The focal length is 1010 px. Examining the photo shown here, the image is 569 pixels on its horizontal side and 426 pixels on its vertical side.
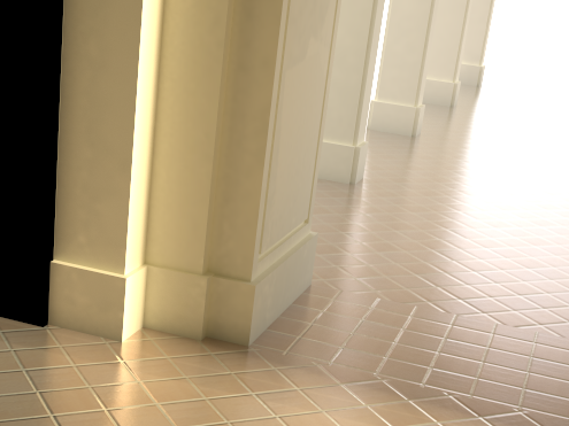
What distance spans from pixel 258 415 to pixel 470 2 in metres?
14.2

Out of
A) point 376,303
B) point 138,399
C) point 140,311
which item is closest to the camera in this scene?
point 138,399

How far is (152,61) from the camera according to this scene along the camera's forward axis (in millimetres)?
6114

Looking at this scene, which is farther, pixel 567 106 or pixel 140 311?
pixel 567 106

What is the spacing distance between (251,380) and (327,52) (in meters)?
2.50

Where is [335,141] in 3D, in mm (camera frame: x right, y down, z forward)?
(564, -787, 11506)

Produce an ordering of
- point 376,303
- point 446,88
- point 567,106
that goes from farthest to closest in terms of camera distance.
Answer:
1. point 567,106
2. point 446,88
3. point 376,303

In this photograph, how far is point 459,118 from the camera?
1736 centimetres

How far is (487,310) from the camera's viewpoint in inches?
306

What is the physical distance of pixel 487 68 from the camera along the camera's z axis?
2644cm

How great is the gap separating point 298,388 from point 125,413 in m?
1.12

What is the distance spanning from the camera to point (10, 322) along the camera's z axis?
642cm

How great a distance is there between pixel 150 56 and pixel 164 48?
0.15m

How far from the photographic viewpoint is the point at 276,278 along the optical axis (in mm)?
6852

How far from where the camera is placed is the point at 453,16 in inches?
724

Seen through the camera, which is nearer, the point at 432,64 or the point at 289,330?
the point at 289,330

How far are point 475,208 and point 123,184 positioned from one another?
5.81 meters

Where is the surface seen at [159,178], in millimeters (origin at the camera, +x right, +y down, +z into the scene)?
(-792, -213, 6386)

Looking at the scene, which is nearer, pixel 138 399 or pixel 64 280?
pixel 138 399

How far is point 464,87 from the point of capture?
2177 cm

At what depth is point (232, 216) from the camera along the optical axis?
21.0 ft

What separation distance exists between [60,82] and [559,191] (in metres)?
7.95

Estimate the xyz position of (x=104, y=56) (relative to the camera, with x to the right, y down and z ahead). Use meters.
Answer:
(-1.06, -0.91, 6.00)
